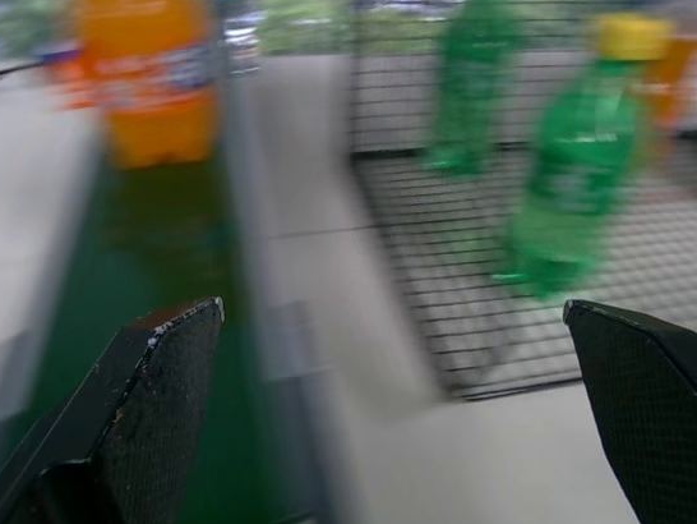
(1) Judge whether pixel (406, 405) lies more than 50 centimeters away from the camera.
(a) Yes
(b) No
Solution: (b)
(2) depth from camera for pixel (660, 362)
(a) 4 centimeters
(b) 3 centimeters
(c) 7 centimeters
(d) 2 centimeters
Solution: (c)
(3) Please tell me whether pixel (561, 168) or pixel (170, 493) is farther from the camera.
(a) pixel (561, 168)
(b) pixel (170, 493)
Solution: (a)
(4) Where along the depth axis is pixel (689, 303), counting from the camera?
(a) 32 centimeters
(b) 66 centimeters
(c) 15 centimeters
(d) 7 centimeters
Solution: (a)
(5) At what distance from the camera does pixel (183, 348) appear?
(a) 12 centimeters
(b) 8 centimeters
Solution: (b)
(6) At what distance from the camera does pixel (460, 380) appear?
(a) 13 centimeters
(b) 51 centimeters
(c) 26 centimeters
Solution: (c)
